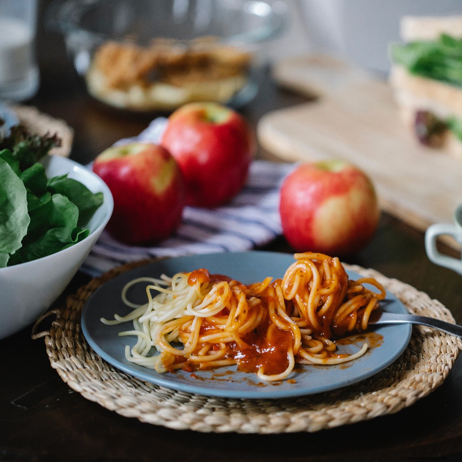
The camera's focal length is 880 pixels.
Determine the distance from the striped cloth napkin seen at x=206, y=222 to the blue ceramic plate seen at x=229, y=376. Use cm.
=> My estimate is 25.4 cm.
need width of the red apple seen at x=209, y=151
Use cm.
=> 6.8 cm, roughly.
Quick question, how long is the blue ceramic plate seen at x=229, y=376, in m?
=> I'd put the blue ceramic plate seen at x=229, y=376 at 0.193 m.
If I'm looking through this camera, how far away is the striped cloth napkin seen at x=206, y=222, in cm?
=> I'd estimate 75.2 cm.
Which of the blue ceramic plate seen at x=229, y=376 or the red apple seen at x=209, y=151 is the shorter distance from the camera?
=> the blue ceramic plate
